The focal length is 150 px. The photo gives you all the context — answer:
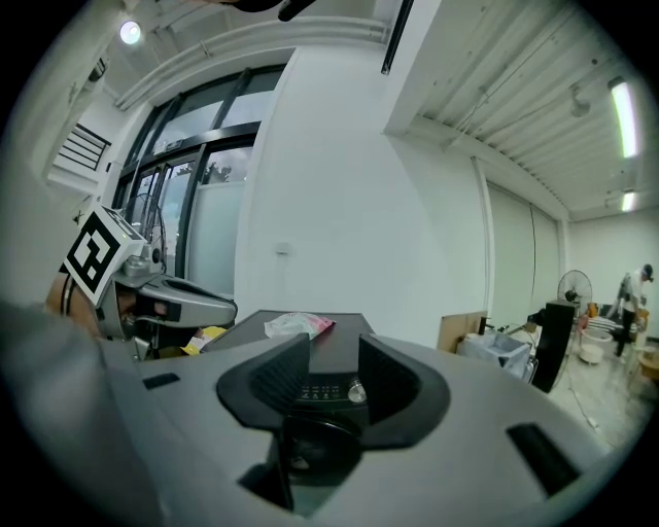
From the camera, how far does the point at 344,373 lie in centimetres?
35.2

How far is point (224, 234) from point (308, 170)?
106.3 cm

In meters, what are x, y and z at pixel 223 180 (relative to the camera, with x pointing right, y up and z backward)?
(-1.286, 0.940, -1.480)

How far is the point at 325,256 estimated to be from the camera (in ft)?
3.71

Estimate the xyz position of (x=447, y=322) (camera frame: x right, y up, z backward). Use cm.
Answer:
(101.8, -55.7, -114.9)

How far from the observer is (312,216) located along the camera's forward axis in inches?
44.76

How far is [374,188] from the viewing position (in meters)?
1.16

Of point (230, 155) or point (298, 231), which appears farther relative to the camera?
point (230, 155)

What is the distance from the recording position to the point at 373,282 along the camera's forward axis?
113.6 centimetres

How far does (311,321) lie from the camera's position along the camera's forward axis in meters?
0.56

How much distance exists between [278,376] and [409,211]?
1.36 m

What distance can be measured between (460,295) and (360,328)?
116.4cm

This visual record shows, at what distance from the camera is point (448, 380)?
0.149 ft

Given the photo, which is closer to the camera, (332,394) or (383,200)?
(332,394)

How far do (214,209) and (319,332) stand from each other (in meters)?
1.76

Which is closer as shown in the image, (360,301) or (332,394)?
(332,394)

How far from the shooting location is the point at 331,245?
44.65 inches

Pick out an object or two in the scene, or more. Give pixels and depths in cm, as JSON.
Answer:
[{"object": "small silver dial", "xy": [356, 391], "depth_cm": 33.1}]
